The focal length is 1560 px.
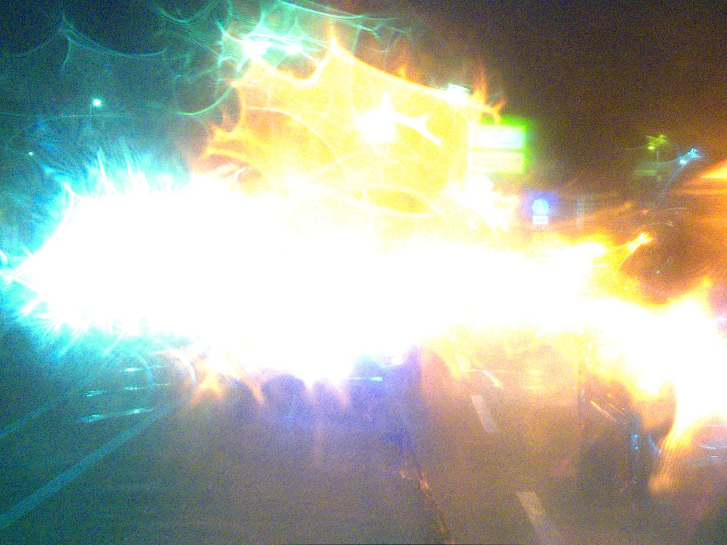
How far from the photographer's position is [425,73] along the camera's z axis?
6168cm

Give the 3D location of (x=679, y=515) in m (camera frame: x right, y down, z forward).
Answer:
(1.66, 1.27, 8.18)

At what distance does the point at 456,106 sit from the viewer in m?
61.7

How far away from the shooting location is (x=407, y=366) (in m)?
14.5

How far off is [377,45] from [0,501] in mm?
53512

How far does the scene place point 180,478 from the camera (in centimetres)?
993

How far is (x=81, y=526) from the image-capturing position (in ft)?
27.0

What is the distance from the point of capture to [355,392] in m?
14.4

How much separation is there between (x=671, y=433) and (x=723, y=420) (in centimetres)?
27

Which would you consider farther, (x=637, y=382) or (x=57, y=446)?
(x=57, y=446)

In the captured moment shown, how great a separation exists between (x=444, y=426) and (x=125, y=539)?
22.0 feet

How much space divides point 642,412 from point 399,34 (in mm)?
54184

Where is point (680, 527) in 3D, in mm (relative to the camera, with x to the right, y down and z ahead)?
(1672, 1335, 8188)

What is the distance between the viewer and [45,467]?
1027 cm

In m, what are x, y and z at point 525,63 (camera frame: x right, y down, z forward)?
(6.37, -8.19, 61.28)

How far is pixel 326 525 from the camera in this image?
8402 mm

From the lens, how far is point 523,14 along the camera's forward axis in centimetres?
6099

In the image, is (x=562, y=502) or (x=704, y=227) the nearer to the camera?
(x=704, y=227)

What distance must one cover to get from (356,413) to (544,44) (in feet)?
159

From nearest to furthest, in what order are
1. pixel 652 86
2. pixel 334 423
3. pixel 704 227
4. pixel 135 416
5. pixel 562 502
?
1. pixel 704 227
2. pixel 562 502
3. pixel 135 416
4. pixel 334 423
5. pixel 652 86

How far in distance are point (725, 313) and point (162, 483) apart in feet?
12.2

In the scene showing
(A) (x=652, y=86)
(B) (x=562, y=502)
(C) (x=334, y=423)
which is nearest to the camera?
(B) (x=562, y=502)

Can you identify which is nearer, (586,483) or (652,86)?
(586,483)
